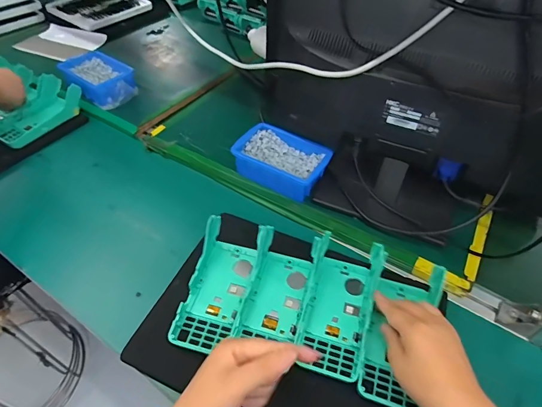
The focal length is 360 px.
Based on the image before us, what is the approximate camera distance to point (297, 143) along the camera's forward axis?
62.2 cm

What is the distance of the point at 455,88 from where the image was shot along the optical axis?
1.473ft

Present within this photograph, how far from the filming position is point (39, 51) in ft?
3.300

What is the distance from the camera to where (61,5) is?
3.334ft

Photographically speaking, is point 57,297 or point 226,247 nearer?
point 226,247

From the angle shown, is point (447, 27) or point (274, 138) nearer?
point (447, 27)

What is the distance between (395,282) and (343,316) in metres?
0.092

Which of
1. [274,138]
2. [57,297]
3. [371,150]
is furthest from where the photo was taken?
[57,297]

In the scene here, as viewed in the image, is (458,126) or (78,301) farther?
(78,301)

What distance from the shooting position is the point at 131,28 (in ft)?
3.393

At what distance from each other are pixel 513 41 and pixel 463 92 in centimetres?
7.1

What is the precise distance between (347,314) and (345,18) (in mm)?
386

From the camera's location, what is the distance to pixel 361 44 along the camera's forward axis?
47.7 centimetres

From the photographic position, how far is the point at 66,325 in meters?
1.107

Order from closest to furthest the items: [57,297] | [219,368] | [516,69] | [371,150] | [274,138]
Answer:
[219,368]
[516,69]
[371,150]
[274,138]
[57,297]

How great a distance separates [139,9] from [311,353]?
1109 mm

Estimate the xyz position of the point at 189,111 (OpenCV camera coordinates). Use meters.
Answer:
(-0.170, -0.193, 0.740)

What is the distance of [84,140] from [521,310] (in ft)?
2.499

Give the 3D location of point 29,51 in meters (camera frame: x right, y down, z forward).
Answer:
(-0.680, -0.428, 0.999)

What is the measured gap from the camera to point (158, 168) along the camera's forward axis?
712mm

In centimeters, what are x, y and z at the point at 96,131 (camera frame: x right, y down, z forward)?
(-33.8, -13.9, 68.8)

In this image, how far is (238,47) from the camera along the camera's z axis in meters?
1.017

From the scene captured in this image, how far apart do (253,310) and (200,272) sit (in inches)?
3.56
